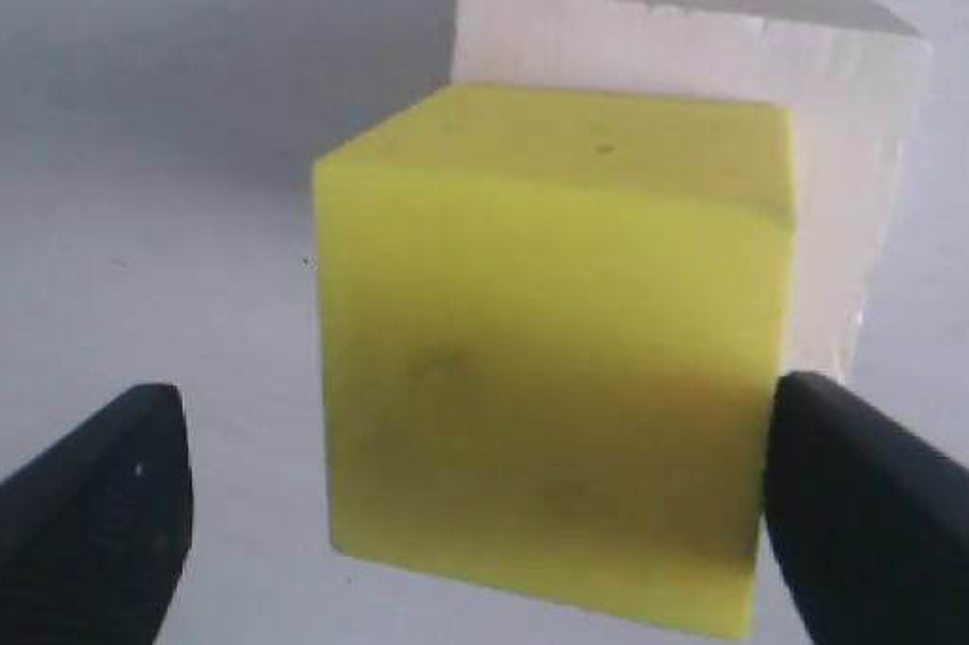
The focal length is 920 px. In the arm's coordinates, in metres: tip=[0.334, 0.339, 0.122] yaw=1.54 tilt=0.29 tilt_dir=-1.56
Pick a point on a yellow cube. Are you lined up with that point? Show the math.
Yellow cube: at (555, 358)
Where the gripper would land: (489, 419)
Gap right in the image ≈ 0.009 m
Gap up in the image ≈ 0.011 m
Image right, in the arm's axes = (cos(yaw), sin(yaw)) = (cos(1.54), sin(1.54)) = (0.031, 1.000)
Image up, in the arm's axes = (-sin(yaw), cos(yaw)) = (-1.000, 0.031)
Move = gap right × image right + gap up × image up = 0.009 × (0.031, 1.000) + 0.011 × (-1.000, 0.031) = (-0.011, 0.009) m
New position = tip + move = (0.334, 0.339) + (-0.011, 0.009) = (0.323, 0.348) m
Distance to move = √((-0.011)² + 0.009²) = 0.014 m
Lined up (within 0.02 m)? 0.014 < 0.02, so yes
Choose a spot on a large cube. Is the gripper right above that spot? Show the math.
Large cube: at (808, 130)
Where the gripper would land: (489, 419)
Gap right in the image ≈ 0.040 m
Gap up in the image ≈ 0.028 m
Image right, in the arm's axes = (cos(yaw), sin(yaw)) = (cos(1.54), sin(1.54)) = (0.031, 1.000)
Image up, in the arm's axes = (-sin(yaw), cos(yaw)) = (-1.000, 0.031)
Move = gap right × image right + gap up × image up = 0.040 × (0.031, 1.000) + 0.028 × (-1.000, 0.031) = (-0.027, 0.041) m
New position = tip + move = (0.334, 0.339) + (-0.027, 0.041) = (0.307, 0.380) m
Distance to move = √((-0.027)² + 0.041²) = 0.049 m
Lined up (within 0.02 m)? 0.049 ≥ 0.02, so no
